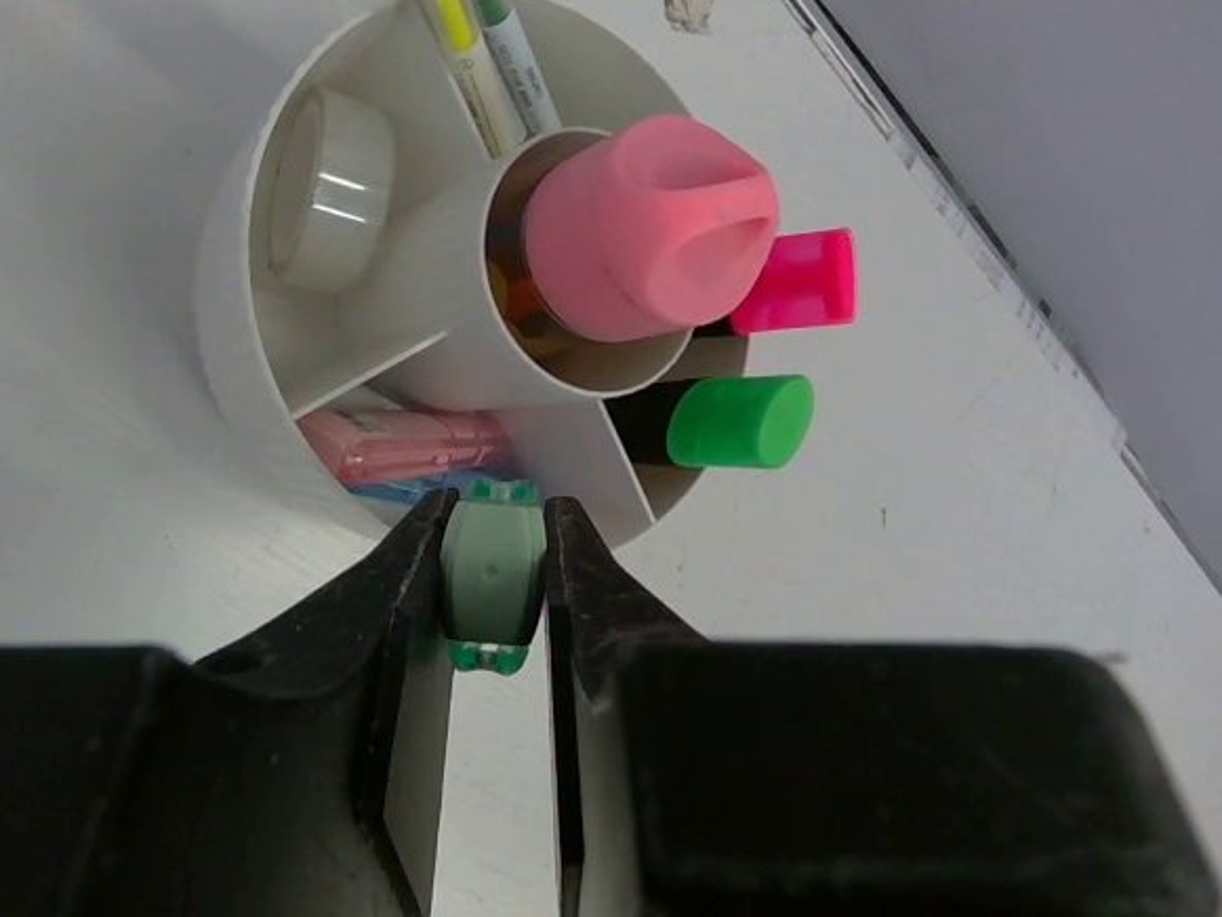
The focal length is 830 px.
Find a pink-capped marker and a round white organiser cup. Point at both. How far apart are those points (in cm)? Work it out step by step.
Pink-capped marker: at (648, 232), depth ≈ 14.8 cm
Round white organiser cup: at (289, 350), depth ≈ 23.2 cm
Offset across the image ≈ 9.1 cm
Depth offset = 23.2 − 14.8 = 8.4 cm
Straight-line distance = √(offset across the image² + depth offset²) = √(9.1² + 8.4²) = 12.4 cm
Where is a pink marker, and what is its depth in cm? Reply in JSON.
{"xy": [377, 444], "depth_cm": 20.5}
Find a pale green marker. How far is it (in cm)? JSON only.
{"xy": [499, 22], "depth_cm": 19.4}
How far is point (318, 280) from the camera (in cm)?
21.0
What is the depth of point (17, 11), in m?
0.231
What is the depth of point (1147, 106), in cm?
40.3
